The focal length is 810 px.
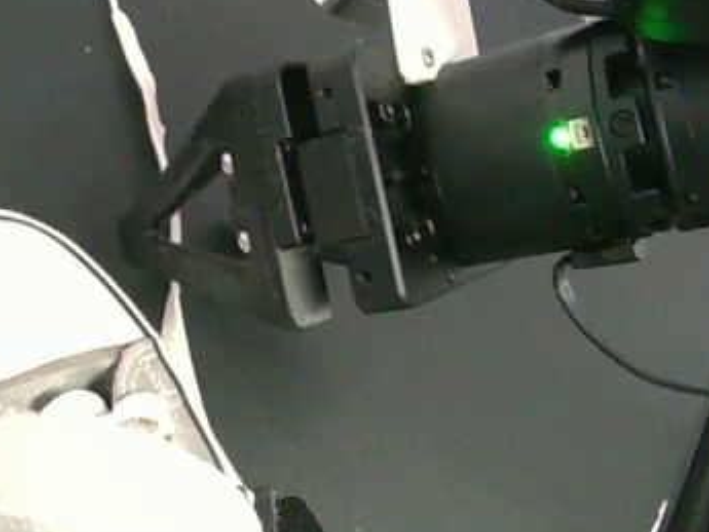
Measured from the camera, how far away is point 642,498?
36.5 centimetres

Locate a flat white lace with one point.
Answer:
(66, 510)

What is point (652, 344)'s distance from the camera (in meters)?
0.43

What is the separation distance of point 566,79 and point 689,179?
0.114 ft

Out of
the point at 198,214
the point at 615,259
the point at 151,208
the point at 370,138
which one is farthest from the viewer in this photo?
the point at 198,214

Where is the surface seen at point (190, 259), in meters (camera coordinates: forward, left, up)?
(0.233, 0.049, 0.002)

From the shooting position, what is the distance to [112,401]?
0.652 ft

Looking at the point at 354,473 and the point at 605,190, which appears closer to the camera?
the point at 605,190

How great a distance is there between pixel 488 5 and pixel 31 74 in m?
0.33

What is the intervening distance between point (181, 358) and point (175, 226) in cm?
4.9

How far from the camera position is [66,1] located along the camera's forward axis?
1.071 feet

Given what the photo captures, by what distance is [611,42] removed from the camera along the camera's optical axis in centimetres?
19.0

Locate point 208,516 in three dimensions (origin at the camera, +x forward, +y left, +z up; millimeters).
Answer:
(81, 15, -26)

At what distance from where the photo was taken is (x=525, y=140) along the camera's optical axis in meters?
0.20

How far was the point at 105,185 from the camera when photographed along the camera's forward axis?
28.9 centimetres

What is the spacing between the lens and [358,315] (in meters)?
0.33

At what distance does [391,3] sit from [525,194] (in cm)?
6.3
